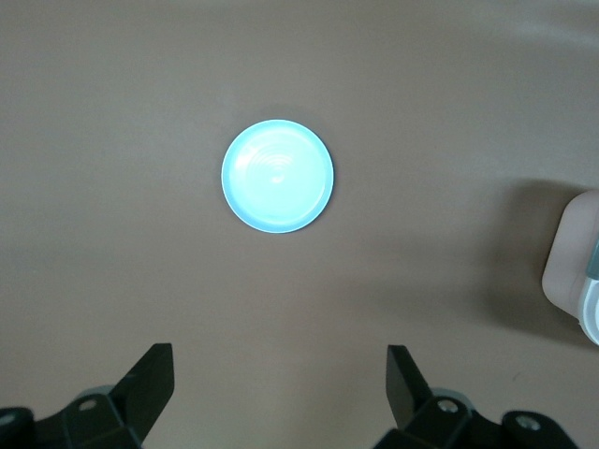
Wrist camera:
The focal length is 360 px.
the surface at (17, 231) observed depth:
654 mm
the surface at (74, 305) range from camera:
662 mm
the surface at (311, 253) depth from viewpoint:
625 mm
